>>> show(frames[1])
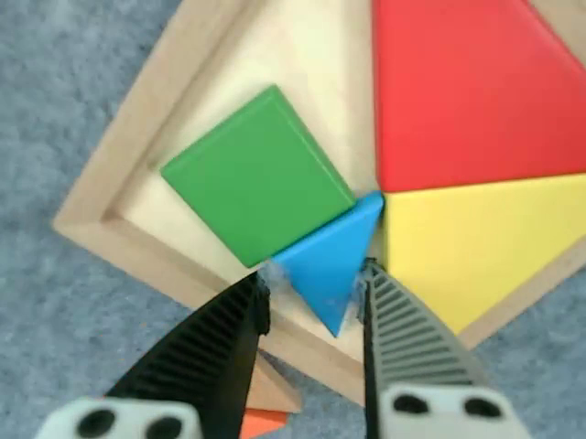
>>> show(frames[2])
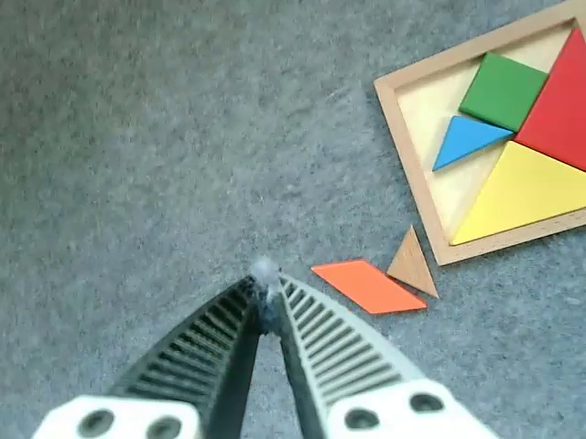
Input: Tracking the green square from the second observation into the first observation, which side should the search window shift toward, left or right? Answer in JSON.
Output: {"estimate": "left"}
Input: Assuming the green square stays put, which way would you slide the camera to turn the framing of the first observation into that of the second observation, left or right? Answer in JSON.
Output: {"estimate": "left"}
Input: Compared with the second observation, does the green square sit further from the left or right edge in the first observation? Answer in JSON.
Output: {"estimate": "right"}
